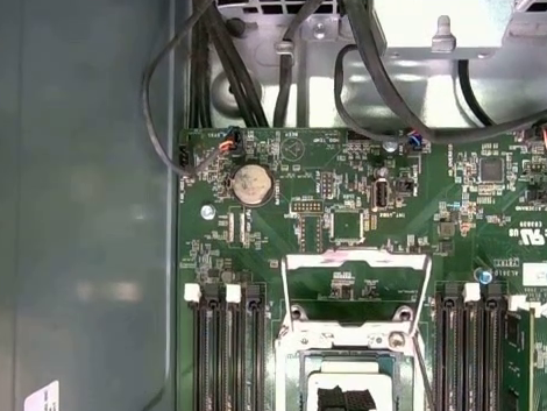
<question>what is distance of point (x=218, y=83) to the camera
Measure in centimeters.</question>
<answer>26.4 cm</answer>
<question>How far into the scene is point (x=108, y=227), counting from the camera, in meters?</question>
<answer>0.179 m</answer>
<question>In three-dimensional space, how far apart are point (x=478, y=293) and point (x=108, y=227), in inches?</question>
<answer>6.5 in</answer>
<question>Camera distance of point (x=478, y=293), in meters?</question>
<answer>0.208 m</answer>
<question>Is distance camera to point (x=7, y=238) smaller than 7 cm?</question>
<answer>No</answer>
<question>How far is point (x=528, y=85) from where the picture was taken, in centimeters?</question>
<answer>24.0 cm</answer>
